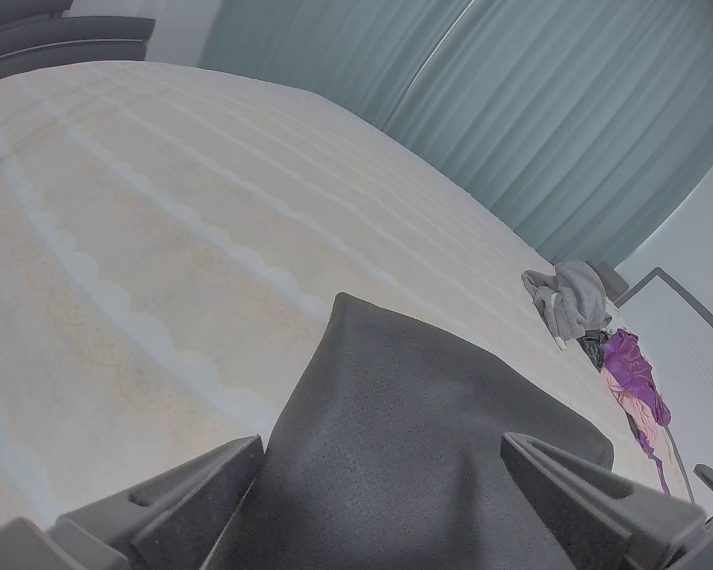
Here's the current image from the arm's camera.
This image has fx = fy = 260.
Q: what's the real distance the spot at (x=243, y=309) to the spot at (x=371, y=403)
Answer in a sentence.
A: In the real scene, the spot at (x=243, y=309) and the spot at (x=371, y=403) are separated by 82 mm, point to point.
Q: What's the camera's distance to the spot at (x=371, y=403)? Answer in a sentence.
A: The photo places the spot at (x=371, y=403) at a depth of 112 mm.
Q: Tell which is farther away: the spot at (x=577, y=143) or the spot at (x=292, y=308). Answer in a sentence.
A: Of the pair the spot at (x=577, y=143) and the spot at (x=292, y=308), the one farther out is the spot at (x=577, y=143).
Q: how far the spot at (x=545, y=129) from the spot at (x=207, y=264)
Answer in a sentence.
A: Measured point to point, the spot at (x=545, y=129) and the spot at (x=207, y=264) are 1647 mm apart.
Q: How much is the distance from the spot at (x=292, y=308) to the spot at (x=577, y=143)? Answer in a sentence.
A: The spot at (x=577, y=143) lies at a distance from the spot at (x=292, y=308) of about 1695 mm.
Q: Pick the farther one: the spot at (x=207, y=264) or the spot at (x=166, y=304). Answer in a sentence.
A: In terms of distance to the camera, between the spot at (x=207, y=264) and the spot at (x=166, y=304) the larger belongs to the spot at (x=207, y=264).
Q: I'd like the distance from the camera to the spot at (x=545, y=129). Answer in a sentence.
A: The depth at the spot at (x=545, y=129) is 1073 mm.
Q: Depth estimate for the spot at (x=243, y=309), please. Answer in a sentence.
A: The z-distance from the camera to the spot at (x=243, y=309) is 134 mm.
